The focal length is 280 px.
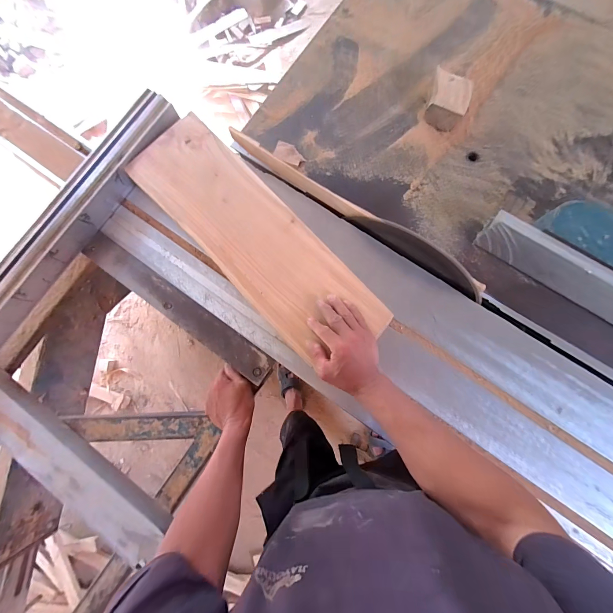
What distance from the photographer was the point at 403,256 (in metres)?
0.547

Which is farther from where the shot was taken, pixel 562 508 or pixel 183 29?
pixel 183 29

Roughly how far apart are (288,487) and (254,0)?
234.9cm

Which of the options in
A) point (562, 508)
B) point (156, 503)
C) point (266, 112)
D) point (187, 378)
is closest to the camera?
point (562, 508)

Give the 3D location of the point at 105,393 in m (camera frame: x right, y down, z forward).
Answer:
(-1.028, 0.447, 1.430)

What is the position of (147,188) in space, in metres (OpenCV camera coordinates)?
(-0.313, -0.233, 0.550)

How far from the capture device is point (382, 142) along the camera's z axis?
59.1cm

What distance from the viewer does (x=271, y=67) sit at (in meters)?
1.598

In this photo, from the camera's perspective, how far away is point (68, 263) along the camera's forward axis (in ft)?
1.958

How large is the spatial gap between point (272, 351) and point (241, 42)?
1987mm

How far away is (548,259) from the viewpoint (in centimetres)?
46.3

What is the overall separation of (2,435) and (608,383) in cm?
115.5

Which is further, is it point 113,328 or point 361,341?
point 113,328

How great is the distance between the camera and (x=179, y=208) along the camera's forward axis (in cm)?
54.4

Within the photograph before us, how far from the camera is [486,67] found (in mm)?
591

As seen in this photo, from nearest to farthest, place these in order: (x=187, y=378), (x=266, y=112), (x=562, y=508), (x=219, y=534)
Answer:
(x=219, y=534) → (x=562, y=508) → (x=266, y=112) → (x=187, y=378)

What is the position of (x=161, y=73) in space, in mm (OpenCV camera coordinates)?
(-833, -1342, 1610)

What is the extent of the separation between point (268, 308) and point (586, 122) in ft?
2.436

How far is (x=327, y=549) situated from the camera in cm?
27.5

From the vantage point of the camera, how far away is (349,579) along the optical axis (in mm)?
229

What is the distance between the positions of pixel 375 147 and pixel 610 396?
63.3 cm

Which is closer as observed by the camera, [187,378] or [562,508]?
[562,508]

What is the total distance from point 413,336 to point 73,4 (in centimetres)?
248.5
